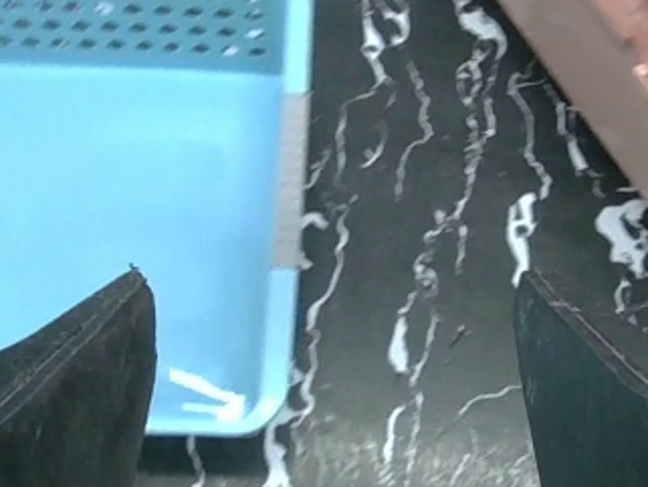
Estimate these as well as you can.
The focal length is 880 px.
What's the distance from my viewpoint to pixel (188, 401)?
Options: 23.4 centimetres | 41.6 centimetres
41.6 centimetres
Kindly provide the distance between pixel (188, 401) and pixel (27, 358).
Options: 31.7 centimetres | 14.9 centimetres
31.7 centimetres
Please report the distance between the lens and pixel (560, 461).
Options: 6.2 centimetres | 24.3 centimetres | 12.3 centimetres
12.3 centimetres
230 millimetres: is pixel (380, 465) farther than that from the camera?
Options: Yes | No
Yes
